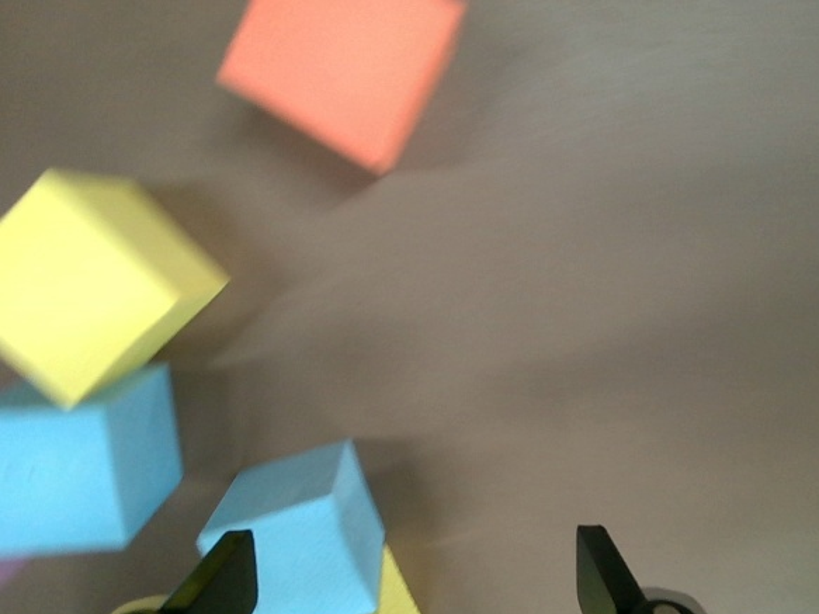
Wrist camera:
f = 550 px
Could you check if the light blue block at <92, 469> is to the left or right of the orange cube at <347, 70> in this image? left
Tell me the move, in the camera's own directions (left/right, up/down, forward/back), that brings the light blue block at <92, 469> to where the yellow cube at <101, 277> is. 2 centimetres right, 7 centimetres up, 2 centimetres back
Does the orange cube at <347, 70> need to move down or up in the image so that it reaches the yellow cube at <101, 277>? down
